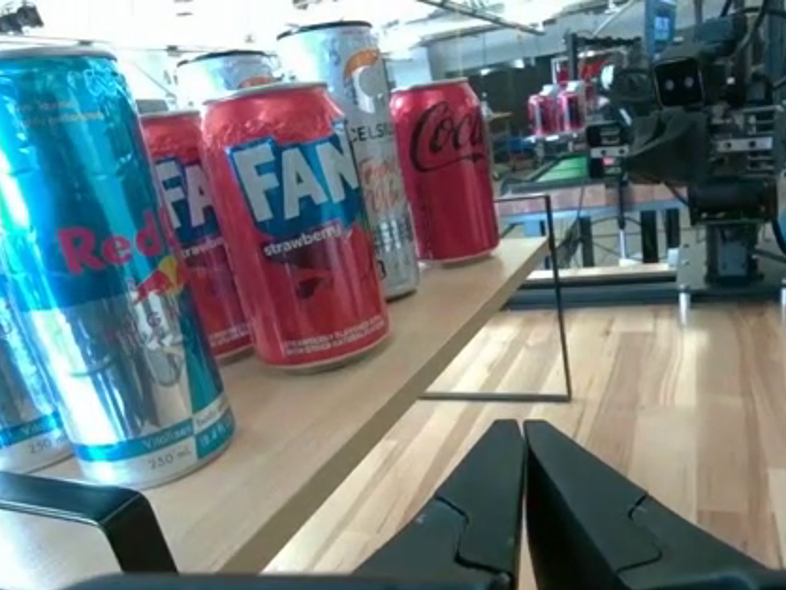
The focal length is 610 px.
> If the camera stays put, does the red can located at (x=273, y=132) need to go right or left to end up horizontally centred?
right
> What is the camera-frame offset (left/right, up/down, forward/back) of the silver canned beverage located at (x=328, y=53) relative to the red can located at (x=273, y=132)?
right 0.0 in, then up 2.9 in, then forward 3.4 in
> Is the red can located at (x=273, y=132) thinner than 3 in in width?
yes
